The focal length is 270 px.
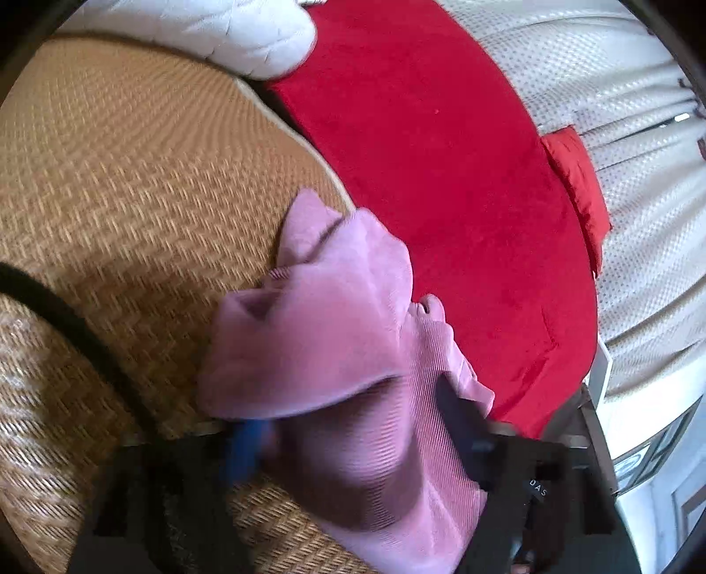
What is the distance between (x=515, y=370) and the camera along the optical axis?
1.618 ft

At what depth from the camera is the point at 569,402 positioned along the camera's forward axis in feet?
2.22

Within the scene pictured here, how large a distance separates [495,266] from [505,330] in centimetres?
12.9

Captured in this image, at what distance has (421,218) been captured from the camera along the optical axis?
39.8cm

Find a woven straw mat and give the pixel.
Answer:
(133, 177)

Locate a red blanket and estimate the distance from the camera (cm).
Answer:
(441,155), 38.3 cm

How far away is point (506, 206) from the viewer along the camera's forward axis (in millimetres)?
430

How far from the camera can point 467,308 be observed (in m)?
0.45

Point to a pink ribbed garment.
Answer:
[336, 309]

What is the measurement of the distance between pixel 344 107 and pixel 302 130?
8.0 cm

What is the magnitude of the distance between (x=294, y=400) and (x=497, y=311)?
1.578 feet

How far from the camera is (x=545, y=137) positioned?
1.452ft

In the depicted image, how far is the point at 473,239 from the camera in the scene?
1.398 ft

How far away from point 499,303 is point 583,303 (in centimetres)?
35.0

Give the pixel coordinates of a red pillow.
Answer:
(578, 186)

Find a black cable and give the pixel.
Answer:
[80,327]

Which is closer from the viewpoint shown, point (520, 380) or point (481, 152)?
point (481, 152)

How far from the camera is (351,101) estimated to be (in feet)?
1.07

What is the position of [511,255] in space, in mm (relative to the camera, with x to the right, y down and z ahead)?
(307, -91, 450)

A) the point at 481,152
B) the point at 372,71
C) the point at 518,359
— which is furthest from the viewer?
the point at 518,359

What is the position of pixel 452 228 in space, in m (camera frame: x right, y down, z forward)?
(0.168, -0.123, 0.414)

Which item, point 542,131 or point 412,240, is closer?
point 412,240
